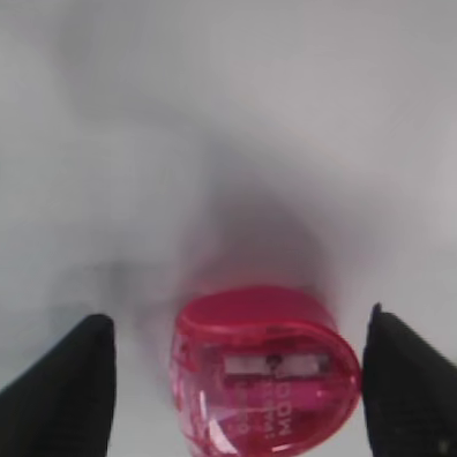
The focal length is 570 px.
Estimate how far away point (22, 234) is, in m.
0.12
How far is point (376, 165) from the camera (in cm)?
12.4
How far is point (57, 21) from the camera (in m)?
0.10
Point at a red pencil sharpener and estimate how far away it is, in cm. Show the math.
Pixel: (267, 379)
Edge pixels: (174, 391), (355, 355)
Size in the image = √((355 - 174)² + (391 - 355)²) = 185 px
True size ≈ 4.0 cm
Depth = focal length · true size / size in the image = 570 · 4.0 / 185 = 12.3 cm
